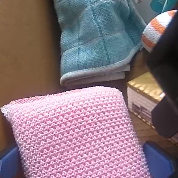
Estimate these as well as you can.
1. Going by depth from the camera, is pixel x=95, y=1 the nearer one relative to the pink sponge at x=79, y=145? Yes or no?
No
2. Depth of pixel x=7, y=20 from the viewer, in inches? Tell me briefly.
From the lens, pixel x=7, y=20 is about 7.1 inches away.
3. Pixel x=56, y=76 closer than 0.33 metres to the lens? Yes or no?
Yes
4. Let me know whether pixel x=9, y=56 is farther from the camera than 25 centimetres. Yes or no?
No
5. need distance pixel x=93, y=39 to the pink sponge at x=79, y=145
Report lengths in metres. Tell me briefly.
The straight-line distance between pixel x=93, y=39 and the pink sponge at x=79, y=145 is 0.100 metres.
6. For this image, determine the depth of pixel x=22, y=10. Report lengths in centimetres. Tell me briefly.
The depth of pixel x=22, y=10 is 20.0 centimetres.
